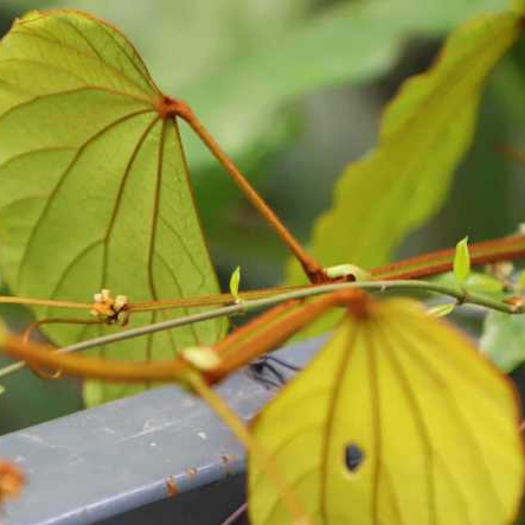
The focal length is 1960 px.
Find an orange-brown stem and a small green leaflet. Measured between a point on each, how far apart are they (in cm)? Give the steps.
Orange-brown stem: at (245, 187), depth ≈ 47.5 cm
Small green leaflet: at (90, 183), depth ≈ 49.1 cm
Offset in the image plane ≈ 3.9 cm
Depth offset = 49.1 - 47.5 = 1.6 cm
Total distance = √(offset in the image plane² + depth offset²) = √(3.9² + 1.6²) = 4.2 cm
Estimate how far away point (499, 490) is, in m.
0.386
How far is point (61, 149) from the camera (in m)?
0.485
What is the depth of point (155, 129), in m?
0.479
